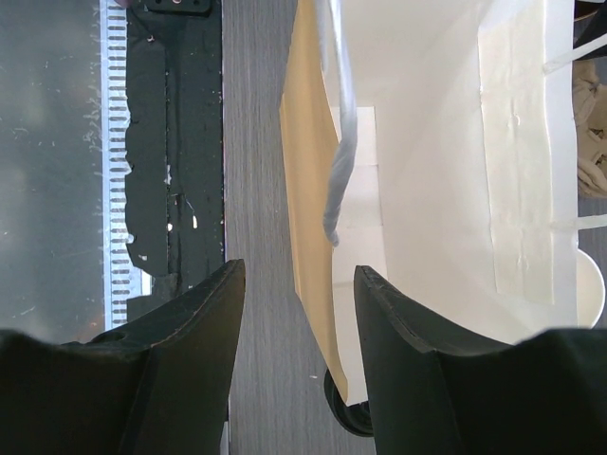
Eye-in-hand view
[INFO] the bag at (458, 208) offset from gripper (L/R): 11 cm right
